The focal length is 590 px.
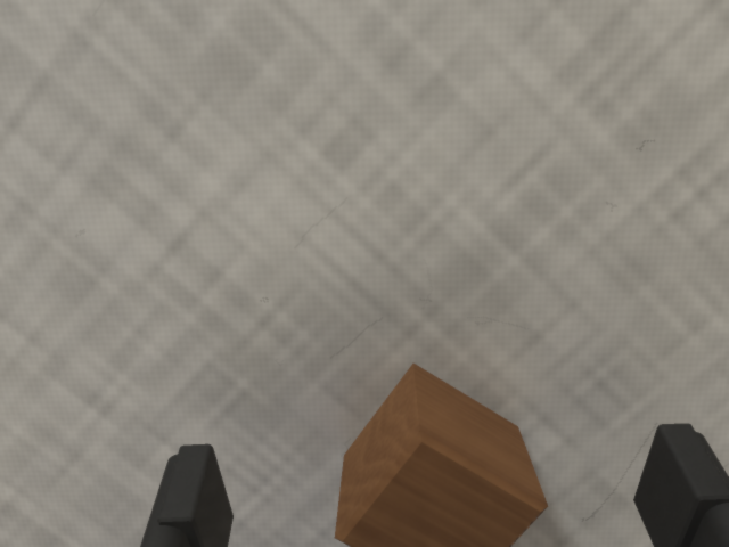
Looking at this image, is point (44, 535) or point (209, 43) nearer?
point (209, 43)

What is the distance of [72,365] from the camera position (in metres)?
0.151

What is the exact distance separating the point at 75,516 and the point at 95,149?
4.06 inches

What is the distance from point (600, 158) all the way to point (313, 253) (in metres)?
0.068

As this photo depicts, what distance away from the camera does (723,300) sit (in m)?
0.139

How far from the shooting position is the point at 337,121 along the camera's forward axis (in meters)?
0.130

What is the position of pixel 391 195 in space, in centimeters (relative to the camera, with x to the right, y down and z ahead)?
(0.6, -1.8, 13.4)

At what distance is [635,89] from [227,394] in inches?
4.69

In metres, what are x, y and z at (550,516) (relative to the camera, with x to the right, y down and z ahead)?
(0.050, 0.066, 0.160)

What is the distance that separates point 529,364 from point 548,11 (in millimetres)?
80

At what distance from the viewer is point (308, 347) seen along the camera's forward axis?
5.79 inches

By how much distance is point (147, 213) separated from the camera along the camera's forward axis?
0.138 m

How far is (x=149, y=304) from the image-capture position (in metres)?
0.145

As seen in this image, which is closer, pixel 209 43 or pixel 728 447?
pixel 209 43

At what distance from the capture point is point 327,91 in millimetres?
128

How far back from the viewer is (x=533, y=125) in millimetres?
129
